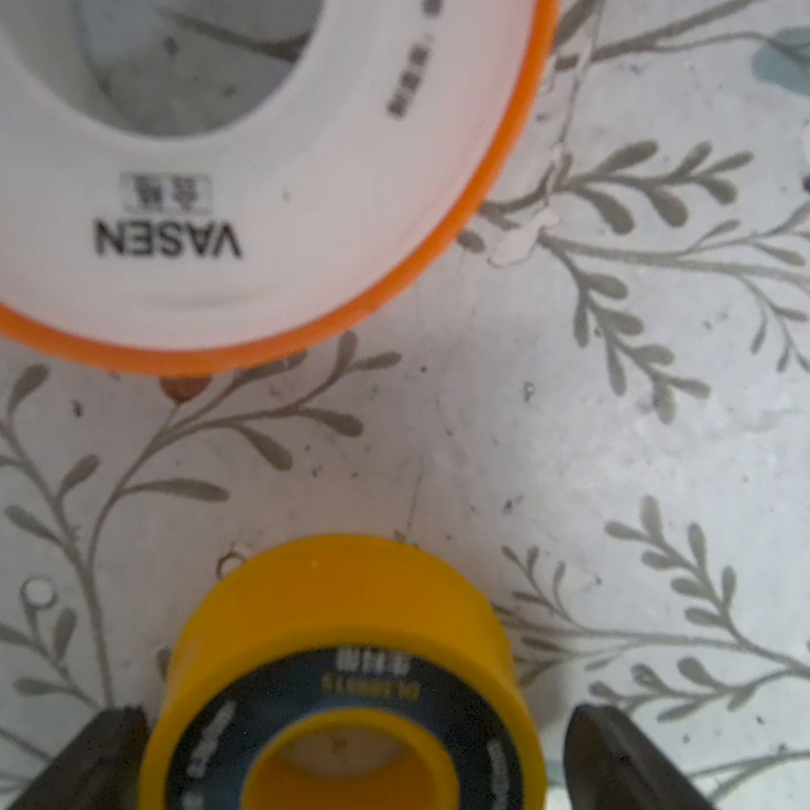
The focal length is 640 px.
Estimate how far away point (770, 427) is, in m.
0.092
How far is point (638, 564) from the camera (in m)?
0.096
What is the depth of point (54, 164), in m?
0.062
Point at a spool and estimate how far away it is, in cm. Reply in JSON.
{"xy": [346, 760], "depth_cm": 9.5}
